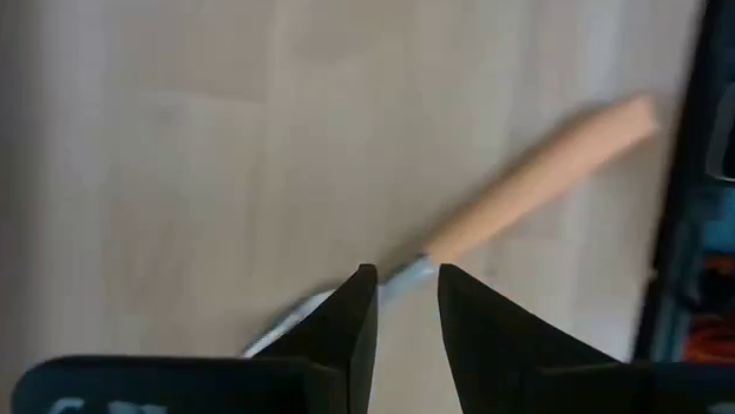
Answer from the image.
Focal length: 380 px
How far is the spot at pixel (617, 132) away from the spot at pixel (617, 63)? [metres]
~0.041 m
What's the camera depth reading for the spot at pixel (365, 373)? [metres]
0.079 m.
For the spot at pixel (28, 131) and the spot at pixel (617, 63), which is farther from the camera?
That would be the spot at pixel (617, 63).
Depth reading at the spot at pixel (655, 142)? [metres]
I'd say 0.204 m.
